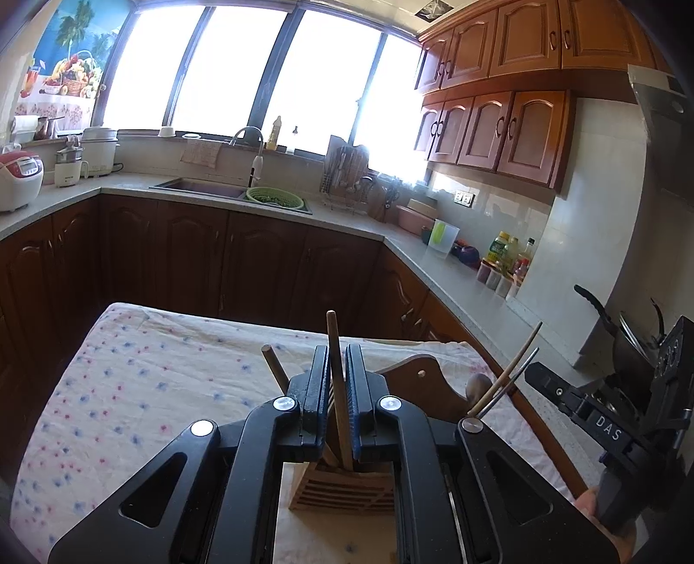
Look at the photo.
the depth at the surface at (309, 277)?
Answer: 1.27 m
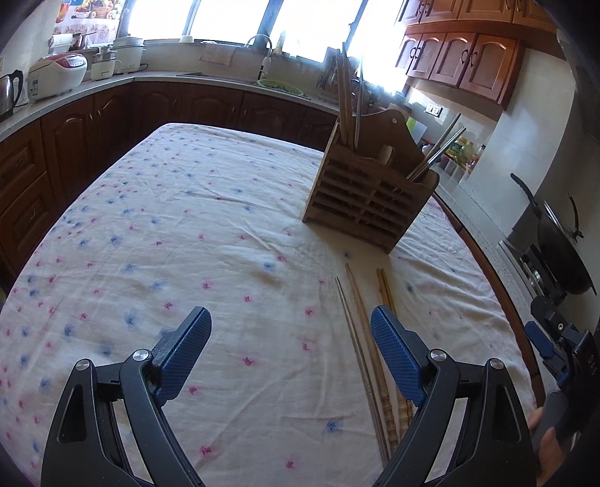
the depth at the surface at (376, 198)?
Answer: 0.27 m
